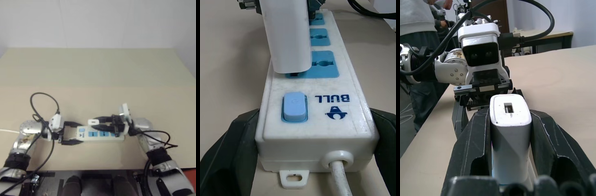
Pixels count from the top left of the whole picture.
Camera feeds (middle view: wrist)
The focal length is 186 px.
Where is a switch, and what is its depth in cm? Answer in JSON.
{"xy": [294, 106], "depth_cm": 9.0}
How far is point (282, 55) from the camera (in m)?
0.100
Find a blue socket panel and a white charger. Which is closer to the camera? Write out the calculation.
Blue socket panel: pixel (323, 64), depth: about 12.6 cm
White charger: pixel (286, 30), depth: about 9.0 cm
Comparison: 9.0 < 12.6
Closer to the camera: white charger
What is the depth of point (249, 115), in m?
0.089
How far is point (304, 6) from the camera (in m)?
0.086
